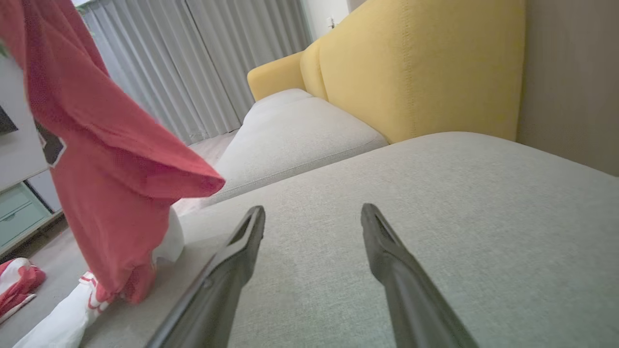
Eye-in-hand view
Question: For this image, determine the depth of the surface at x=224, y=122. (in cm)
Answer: 353.5

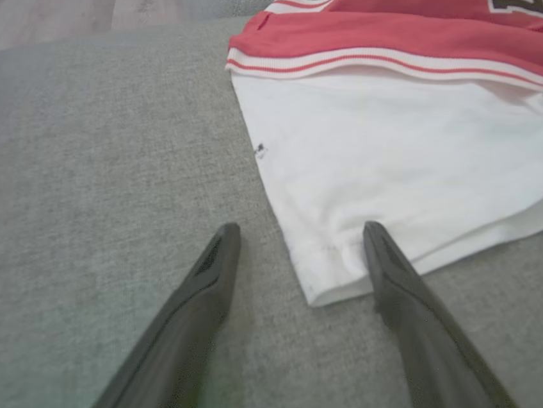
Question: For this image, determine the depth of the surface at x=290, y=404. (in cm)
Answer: 7.4

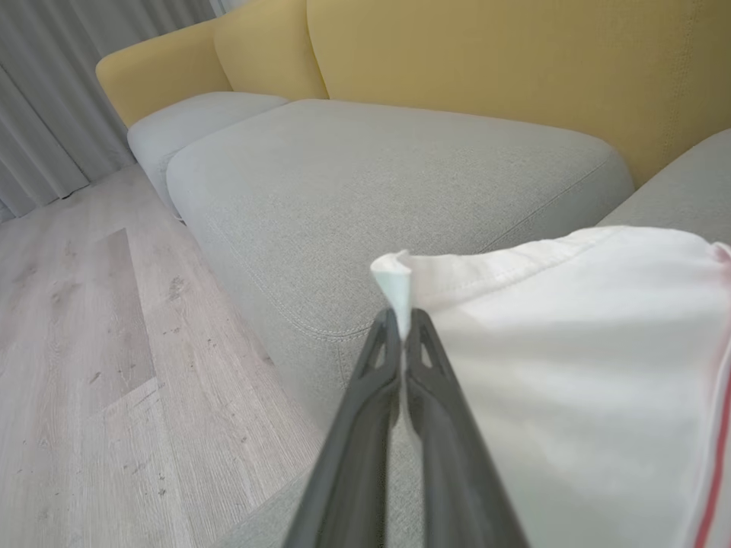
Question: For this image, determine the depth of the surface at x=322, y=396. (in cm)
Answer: 40.0

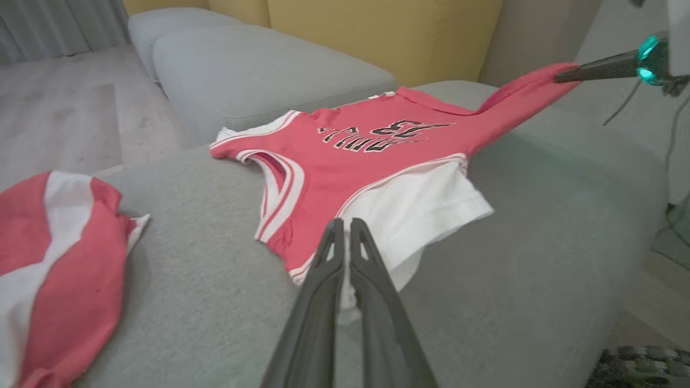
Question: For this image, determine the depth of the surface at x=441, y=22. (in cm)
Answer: 69.1

